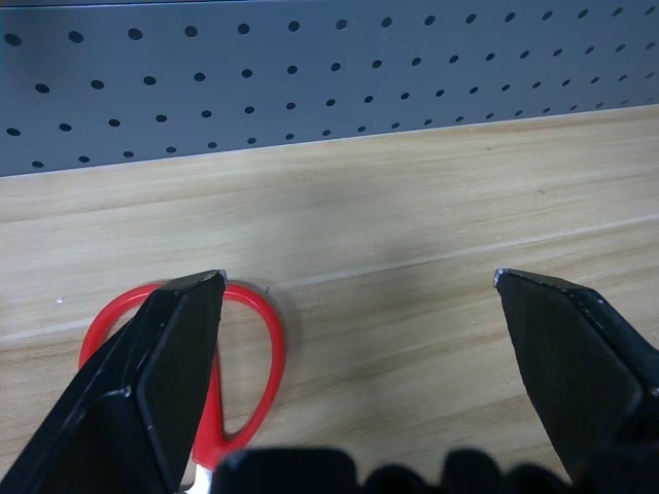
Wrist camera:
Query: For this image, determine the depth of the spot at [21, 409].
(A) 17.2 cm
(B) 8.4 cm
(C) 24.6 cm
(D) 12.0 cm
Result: (A)
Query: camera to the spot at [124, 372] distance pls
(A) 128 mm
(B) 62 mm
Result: (B)
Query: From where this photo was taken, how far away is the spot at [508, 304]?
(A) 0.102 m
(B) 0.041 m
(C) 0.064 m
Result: (A)
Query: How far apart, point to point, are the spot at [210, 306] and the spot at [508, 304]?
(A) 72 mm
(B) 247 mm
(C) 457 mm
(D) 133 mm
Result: (A)
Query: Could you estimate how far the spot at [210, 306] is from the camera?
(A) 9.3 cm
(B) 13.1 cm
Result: (A)
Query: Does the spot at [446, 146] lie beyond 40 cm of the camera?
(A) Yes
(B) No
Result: (B)
